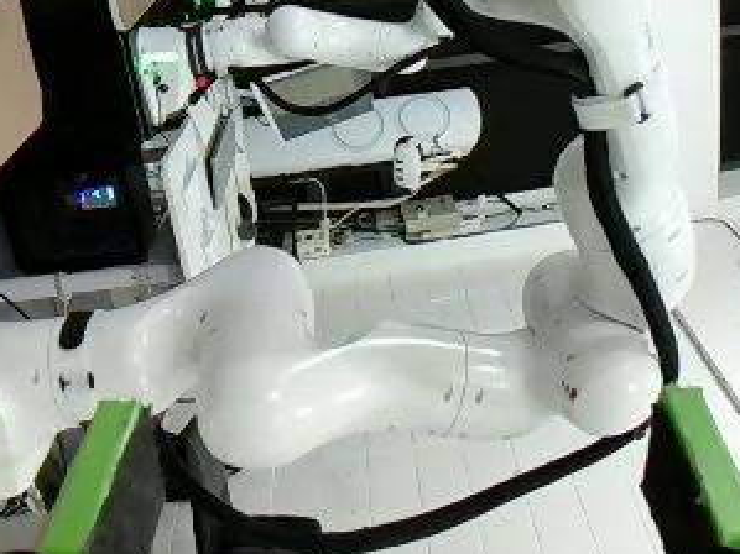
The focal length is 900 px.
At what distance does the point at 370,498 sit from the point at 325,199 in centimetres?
208.4

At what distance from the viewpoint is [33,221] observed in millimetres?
2753

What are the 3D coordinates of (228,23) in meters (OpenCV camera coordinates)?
(-0.306, -0.537, 1.849)

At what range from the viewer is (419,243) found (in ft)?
16.673

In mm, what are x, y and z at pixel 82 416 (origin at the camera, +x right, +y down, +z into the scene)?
(-279, 140, 841)

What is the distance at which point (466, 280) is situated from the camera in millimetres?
4715

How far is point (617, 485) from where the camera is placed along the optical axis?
130.71 inches

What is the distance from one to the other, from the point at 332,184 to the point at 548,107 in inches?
52.45

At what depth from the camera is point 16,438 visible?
2.687 ft

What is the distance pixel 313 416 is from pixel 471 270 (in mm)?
4044

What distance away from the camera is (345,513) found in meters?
3.370

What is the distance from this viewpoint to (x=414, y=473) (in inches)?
138.42

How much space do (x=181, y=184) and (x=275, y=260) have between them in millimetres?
1172

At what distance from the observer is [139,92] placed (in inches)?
72.22

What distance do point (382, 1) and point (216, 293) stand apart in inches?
81.64

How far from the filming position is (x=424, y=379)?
790mm

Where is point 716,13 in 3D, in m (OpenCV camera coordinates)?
(1.922, -1.429, 4.554)
